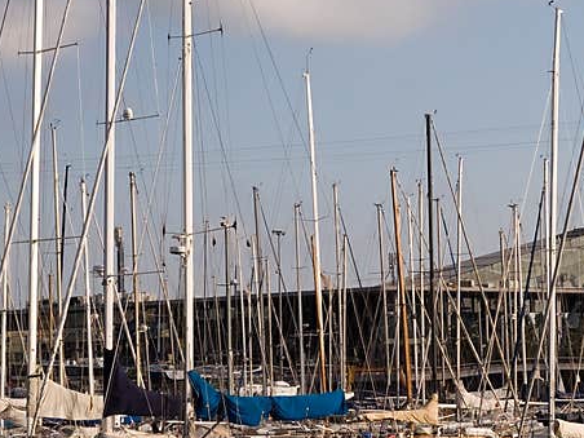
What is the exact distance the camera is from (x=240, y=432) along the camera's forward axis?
49.8 metres

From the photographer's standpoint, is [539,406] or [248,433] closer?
[248,433]

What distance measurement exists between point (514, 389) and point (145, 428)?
1207cm

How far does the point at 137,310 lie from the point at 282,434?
60.5 feet

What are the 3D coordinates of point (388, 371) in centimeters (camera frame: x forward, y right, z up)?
(6563, 426, -675)

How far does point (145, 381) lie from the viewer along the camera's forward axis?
6368 cm

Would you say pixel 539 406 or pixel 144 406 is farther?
pixel 539 406

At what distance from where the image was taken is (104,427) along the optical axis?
45.1 meters

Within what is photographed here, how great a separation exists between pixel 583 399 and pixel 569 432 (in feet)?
96.7

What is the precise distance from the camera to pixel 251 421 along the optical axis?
156ft

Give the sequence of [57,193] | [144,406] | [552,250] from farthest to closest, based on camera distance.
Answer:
[57,193]
[552,250]
[144,406]

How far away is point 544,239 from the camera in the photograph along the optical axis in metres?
59.0

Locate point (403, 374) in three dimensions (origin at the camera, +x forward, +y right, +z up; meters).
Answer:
(73.11, 5.51, -7.66)

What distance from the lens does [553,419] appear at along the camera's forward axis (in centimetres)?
3791

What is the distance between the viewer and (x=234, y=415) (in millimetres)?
47355

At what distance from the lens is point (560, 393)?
7169cm

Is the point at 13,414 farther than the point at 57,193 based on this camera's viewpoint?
No

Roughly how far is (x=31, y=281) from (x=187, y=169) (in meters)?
8.10

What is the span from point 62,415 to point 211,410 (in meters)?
4.53

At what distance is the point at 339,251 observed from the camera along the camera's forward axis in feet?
260

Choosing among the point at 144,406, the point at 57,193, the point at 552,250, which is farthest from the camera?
the point at 57,193

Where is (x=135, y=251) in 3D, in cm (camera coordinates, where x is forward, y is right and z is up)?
(7670, -801, -166)

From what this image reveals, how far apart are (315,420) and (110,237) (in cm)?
1425
